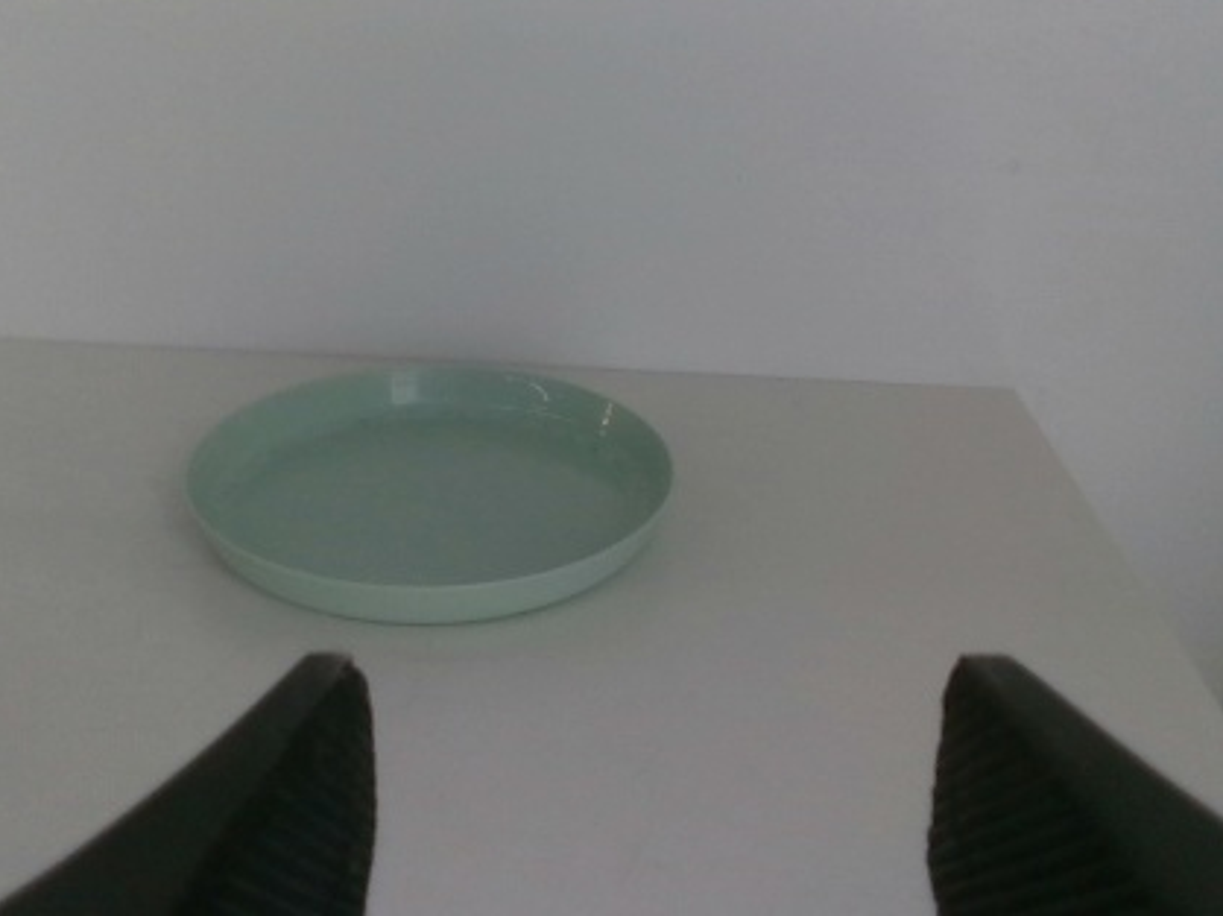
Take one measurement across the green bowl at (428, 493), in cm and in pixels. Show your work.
True size ≈ 18.1 cm
Opposite edges: (188, 494), (665, 494)
Size in the image = 665 − 188 = 477 px
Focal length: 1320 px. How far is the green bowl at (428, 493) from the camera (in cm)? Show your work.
Distance from the camera = focal length × true size ÷ size in the image = 1320 × 18.1 ÷ 477 = 50.1 cm
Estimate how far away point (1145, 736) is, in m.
0.400
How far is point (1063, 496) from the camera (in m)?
0.553
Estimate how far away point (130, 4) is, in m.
0.592
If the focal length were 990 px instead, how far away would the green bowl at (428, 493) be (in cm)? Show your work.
Distance from the camera = focal length × true size ÷ size in the image = 990 × 18.1 ÷ 477 = 37.6 cm
